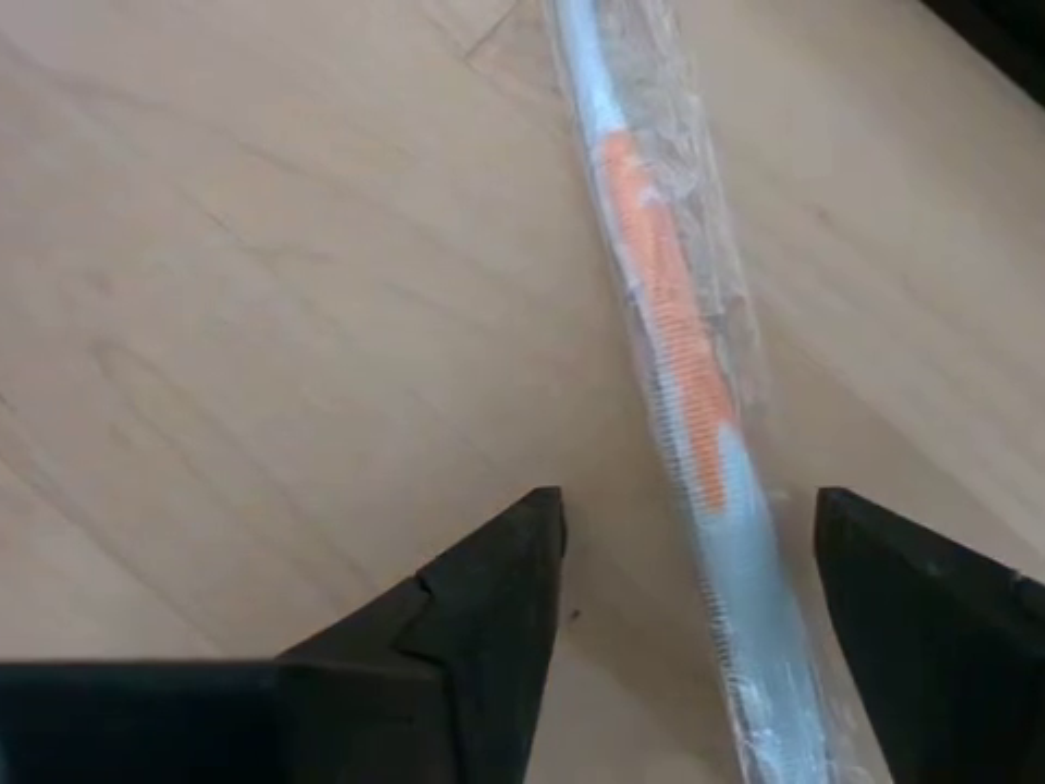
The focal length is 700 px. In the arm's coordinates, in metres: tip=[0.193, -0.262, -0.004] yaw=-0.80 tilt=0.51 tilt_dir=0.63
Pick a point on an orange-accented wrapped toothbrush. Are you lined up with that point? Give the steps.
Orange-accented wrapped toothbrush: pixel (660, 347)
Spot straight below the gripper: (685, 513)
Offset right in the image: about -0.003 m
Offset up in the image: about 0.025 m
Image right, in the arm's axes = (cos(yaw), sin(yaw)) = (cos(-0.80), sin(-0.80)) = (0.697, -0.717)
Image up, in the arm's axes = (-sin(yaw), cos(yaw)) = (0.717, 0.697)
Move = offset right * image right + offset up * image up = -0.003 * (0.697, -0.717) + 0.025 * (0.717, 0.697) = (0.016, 0.020) m
Goal = tip + move = (0.193, -0.262) + (0.016, 0.020) = (0.209, -0.242) m
Distance to move = sqrt(0.016^2 + 0.020^2) = 0.026 m
Lined up (within 0.02 m)? 0.026 >= 0.02, so no
